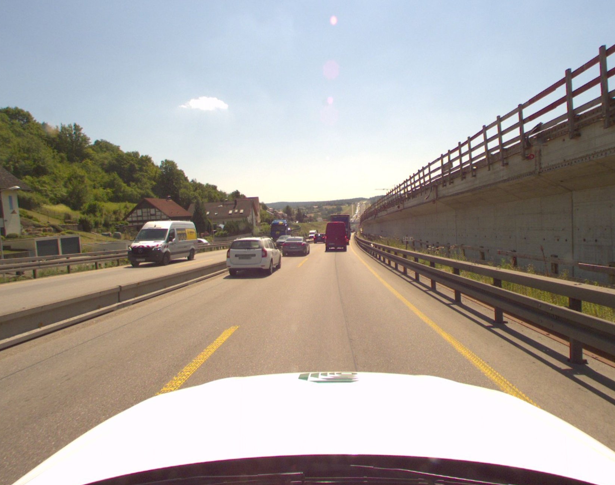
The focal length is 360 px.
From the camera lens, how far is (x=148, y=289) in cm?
964

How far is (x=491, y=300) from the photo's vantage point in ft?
18.7

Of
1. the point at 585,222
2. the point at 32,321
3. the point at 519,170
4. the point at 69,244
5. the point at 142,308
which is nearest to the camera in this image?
the point at 32,321

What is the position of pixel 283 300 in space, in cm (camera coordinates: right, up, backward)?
(-55, -138, -885)

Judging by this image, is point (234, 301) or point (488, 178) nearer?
point (234, 301)

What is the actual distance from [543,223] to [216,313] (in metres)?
11.1

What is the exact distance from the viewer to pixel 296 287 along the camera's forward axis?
10959 millimetres

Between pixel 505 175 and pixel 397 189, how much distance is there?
19.8 meters

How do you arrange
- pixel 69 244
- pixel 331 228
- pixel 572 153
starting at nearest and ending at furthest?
pixel 572 153 → pixel 331 228 → pixel 69 244

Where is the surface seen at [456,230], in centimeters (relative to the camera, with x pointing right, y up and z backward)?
(864, 69, -2050)

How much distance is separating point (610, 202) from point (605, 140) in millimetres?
2113

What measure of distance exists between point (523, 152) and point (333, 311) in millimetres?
8094

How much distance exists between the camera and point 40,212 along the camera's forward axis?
63135 mm

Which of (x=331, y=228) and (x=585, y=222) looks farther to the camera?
(x=331, y=228)

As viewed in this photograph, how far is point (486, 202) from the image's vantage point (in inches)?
628

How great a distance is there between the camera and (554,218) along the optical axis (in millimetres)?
11327

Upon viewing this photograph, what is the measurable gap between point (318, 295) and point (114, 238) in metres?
60.3

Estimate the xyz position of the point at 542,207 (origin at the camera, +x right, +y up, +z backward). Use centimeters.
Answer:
(806, 116, -1193)

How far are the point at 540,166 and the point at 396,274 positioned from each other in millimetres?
6105

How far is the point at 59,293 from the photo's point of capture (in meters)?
11.3

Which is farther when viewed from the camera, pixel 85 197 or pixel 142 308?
pixel 85 197

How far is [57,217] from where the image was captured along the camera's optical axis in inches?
2466

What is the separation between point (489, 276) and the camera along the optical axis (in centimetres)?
627
